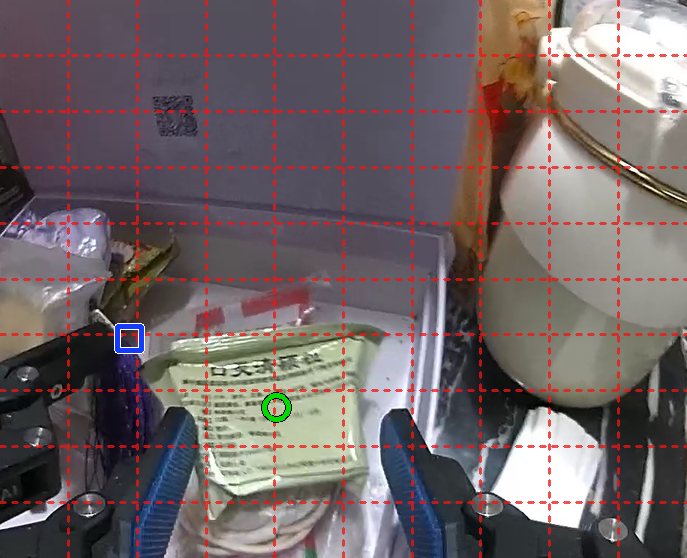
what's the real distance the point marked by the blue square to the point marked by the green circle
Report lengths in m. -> 0.12m.
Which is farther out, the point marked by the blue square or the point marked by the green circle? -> The point marked by the blue square.
